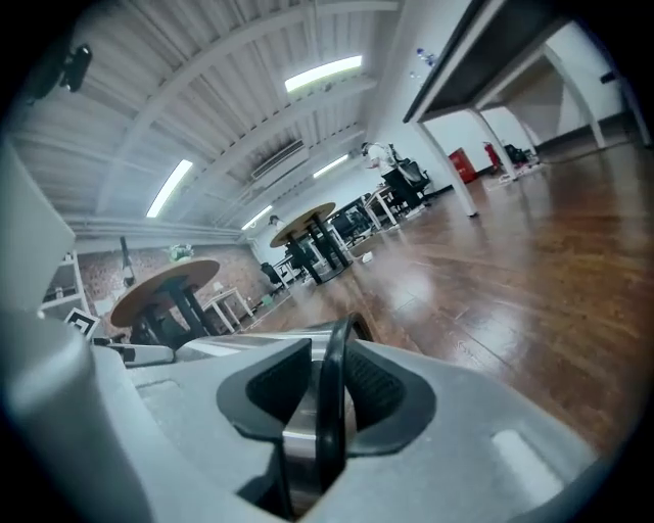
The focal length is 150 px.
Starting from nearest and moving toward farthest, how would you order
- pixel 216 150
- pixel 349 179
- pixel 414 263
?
pixel 414 263 < pixel 216 150 < pixel 349 179

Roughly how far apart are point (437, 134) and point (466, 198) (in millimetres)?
2667

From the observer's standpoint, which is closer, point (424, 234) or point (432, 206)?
point (424, 234)

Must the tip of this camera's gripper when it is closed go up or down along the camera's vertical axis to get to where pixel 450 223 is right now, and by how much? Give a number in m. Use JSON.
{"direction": "up", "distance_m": 0.325}

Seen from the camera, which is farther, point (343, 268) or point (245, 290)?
point (245, 290)

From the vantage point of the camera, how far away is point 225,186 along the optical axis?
305.3 centimetres

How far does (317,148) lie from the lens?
3.789 metres

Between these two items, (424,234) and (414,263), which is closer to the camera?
(414,263)

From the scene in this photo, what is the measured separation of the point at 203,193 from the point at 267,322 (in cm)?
291.3

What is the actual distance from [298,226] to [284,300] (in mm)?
1244

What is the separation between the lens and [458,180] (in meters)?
0.687

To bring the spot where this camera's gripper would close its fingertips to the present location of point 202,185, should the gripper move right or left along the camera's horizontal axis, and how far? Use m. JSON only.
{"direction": "left", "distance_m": 2.465}

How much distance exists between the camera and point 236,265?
4.403m

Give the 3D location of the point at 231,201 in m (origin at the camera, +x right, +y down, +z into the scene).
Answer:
(-2.542, -1.560, 3.443)

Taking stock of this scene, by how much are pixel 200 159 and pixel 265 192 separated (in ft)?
6.571

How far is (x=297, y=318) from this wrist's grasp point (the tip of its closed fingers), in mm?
1097

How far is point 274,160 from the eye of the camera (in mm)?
3064

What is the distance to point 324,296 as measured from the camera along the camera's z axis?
1226mm

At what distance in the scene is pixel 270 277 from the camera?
16.343 feet

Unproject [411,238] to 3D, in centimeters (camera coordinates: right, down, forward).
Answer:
(69.6, -19.8, 120.7)

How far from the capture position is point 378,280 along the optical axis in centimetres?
85.1

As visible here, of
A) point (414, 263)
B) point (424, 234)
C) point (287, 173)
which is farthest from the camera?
point (287, 173)

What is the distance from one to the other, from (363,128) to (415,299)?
5.216 meters

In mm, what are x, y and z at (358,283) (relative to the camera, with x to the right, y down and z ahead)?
(197, 149, 1030)

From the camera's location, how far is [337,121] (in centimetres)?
319.9

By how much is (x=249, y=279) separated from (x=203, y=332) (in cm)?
420.8

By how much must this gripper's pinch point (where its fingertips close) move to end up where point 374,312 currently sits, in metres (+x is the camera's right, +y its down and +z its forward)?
(0.185, 0.146, 0.470)
